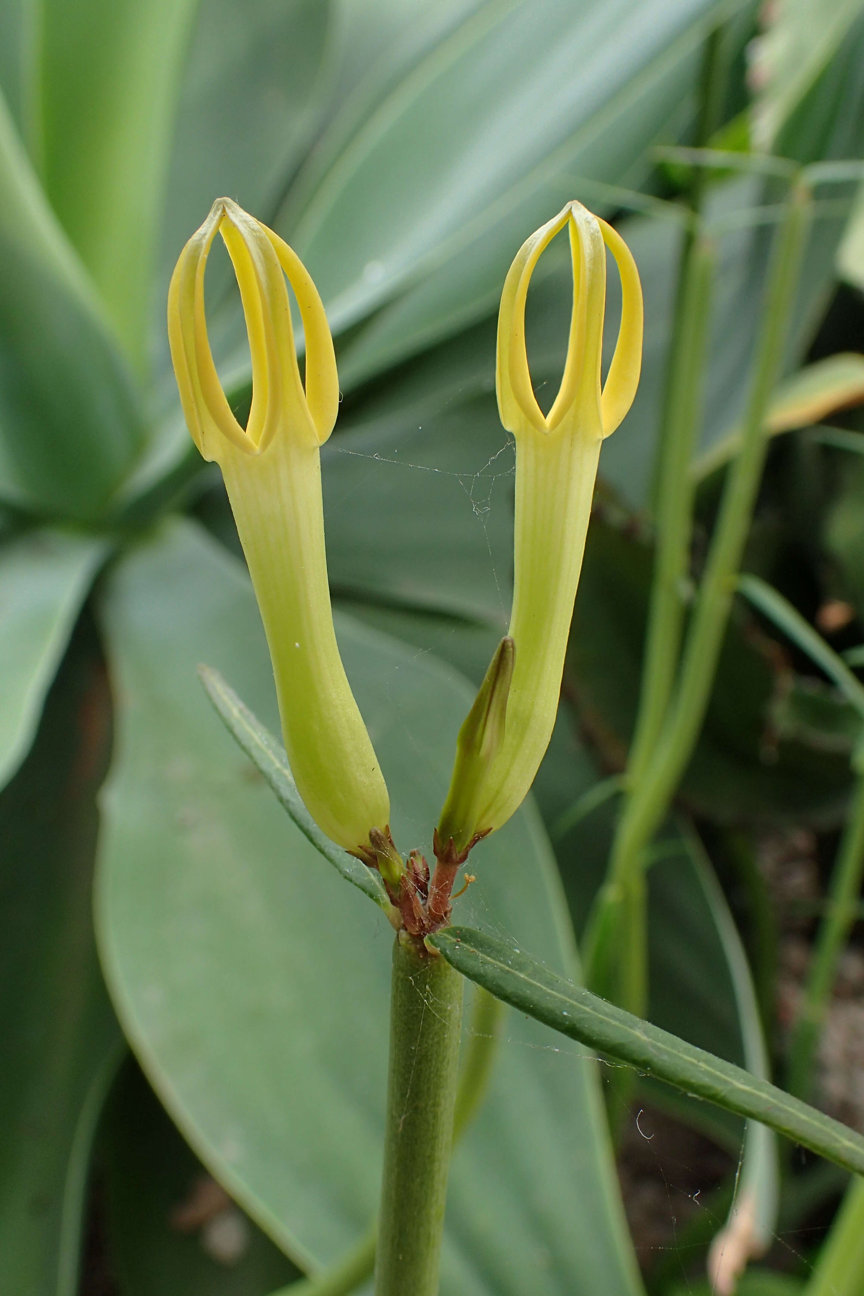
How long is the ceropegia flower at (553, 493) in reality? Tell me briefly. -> Around 5.7 centimeters, longest side.
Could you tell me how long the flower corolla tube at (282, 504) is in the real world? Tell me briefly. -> I'd guess 6.0 centimeters.
